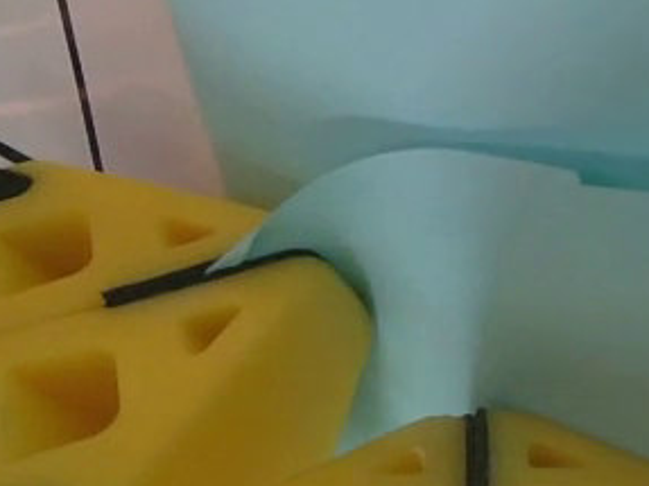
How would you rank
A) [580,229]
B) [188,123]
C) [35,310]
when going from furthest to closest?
[188,123], [35,310], [580,229]

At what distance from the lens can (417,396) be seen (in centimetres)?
10.4

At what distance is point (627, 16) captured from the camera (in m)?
0.063

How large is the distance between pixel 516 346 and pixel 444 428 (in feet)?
0.034

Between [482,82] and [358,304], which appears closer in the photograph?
[482,82]

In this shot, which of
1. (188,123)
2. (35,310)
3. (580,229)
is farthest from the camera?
(188,123)

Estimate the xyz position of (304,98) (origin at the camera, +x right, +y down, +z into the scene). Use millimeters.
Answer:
(-2, -16, 102)

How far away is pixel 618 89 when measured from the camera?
0.066 meters

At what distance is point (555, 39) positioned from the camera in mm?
69

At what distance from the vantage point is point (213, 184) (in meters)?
0.130

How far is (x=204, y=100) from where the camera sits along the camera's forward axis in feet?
0.399

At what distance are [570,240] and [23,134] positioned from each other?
14.2cm

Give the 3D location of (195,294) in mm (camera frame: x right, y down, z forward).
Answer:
(-13, 5, 96)

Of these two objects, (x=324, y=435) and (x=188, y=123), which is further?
(x=188, y=123)

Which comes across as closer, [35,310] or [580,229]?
[580,229]

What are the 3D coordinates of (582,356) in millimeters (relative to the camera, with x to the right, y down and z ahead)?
(23, 10, 80)

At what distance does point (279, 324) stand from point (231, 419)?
10 mm

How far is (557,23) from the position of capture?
0.225ft

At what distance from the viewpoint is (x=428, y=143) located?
0.087 m

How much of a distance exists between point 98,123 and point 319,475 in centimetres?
9.3

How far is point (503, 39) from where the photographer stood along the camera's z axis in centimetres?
7.4

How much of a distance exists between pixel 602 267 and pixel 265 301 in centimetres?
3.5
